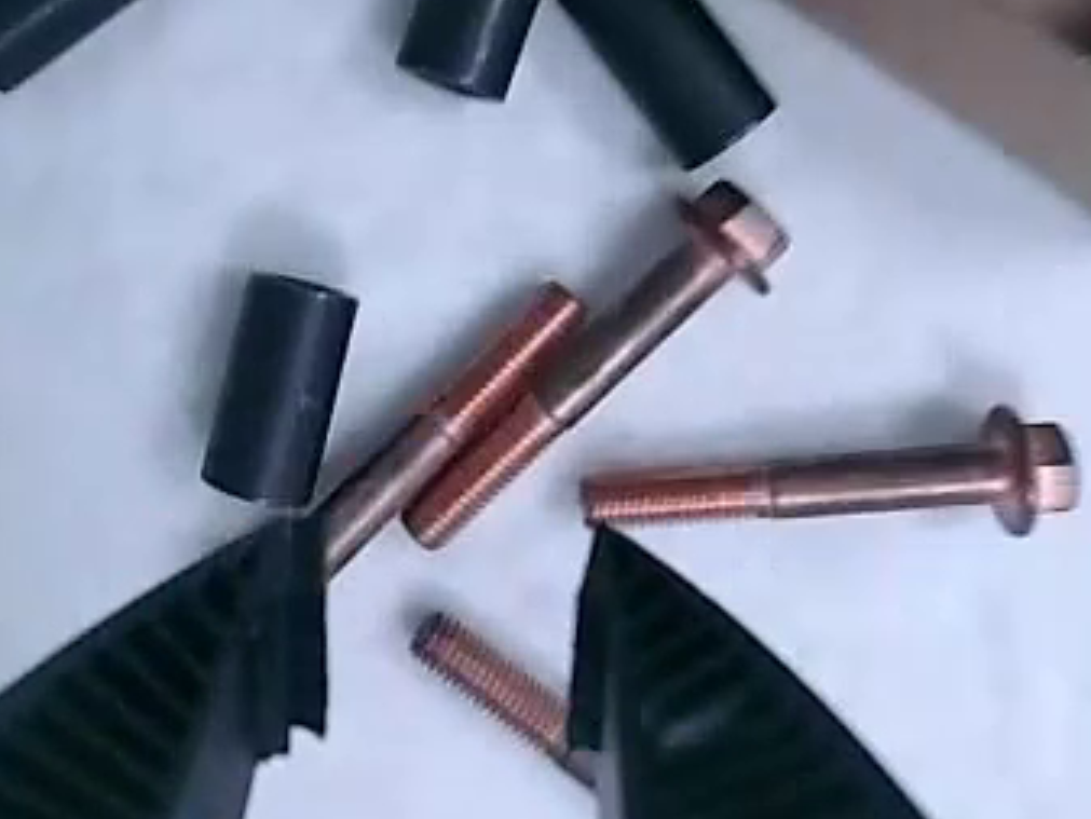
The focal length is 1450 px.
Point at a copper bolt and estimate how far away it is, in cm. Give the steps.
Location: (730, 234)
Opposite edges: (456, 460), (765, 214)
Apparent size = √((765 - 456)² + (460 - 214)²) = 395 px
Real size ≈ 6.0 cm
Distance from the camera = focal length × real size / apparent size = 1450 × 6.0 / 395 = 22.0 cm
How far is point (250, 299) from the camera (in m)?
0.222
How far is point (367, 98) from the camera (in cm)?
23.2
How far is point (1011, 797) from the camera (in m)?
0.240
